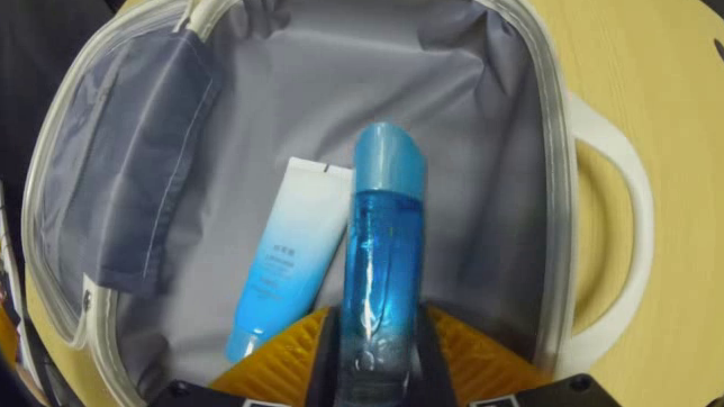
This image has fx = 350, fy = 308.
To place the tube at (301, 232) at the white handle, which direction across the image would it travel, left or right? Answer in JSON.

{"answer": "right"}

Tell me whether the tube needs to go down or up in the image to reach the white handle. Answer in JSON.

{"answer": "down"}

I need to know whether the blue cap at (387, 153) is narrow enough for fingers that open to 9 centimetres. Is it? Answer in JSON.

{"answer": true}

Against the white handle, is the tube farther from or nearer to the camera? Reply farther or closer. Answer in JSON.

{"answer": "farther"}

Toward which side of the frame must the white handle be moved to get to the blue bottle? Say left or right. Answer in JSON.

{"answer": "left"}

